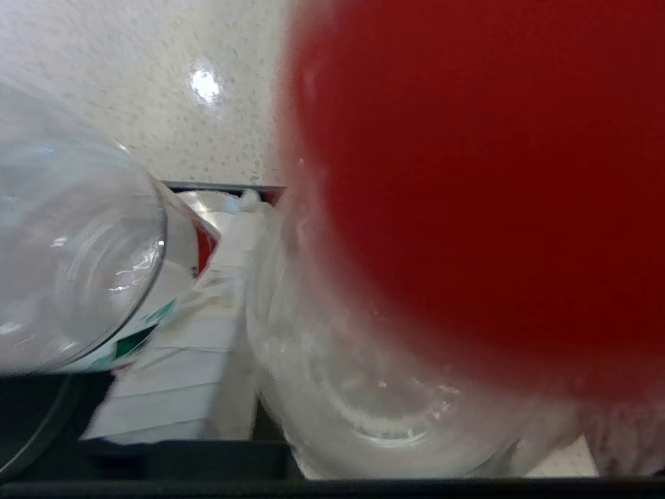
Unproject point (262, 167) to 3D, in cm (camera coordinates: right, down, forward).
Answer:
(-4.1, -4.8, 26.8)

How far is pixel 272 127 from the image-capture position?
273 mm

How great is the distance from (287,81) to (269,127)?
0.032 metres

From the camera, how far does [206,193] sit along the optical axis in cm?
24.5

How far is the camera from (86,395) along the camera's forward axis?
0.220 m

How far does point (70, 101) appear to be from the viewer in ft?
0.951

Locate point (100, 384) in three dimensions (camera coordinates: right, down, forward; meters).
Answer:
(-0.112, 0.065, 0.223)

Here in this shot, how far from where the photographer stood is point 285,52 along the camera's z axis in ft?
0.935

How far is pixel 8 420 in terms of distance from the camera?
0.210m

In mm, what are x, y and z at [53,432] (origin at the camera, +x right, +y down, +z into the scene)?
(-126, 83, 211)

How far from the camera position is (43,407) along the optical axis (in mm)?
213

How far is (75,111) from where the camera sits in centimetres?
28.9

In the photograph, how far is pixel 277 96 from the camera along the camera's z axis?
0.279m
